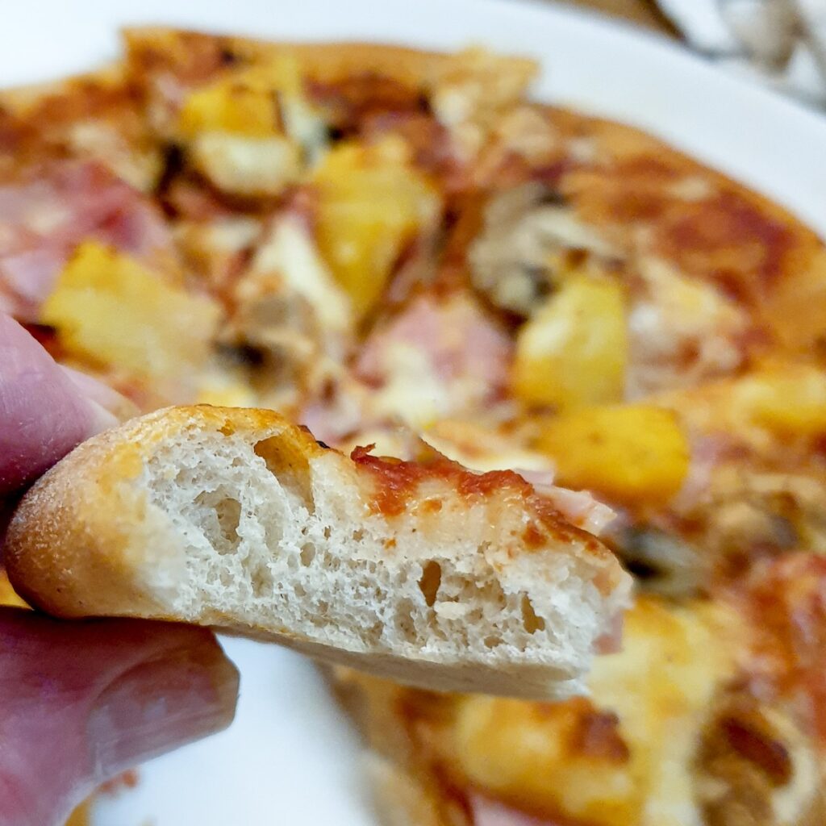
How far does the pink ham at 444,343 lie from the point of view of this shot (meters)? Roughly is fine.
around 0.20 m

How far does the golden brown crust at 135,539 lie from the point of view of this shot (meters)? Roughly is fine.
around 0.11 m

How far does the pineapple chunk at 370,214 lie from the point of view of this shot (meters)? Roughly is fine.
around 0.21 m

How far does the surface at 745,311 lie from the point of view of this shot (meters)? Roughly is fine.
around 0.20 m

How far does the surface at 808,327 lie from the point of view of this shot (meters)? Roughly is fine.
around 0.20 m

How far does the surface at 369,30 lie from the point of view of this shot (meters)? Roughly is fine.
around 0.24 m

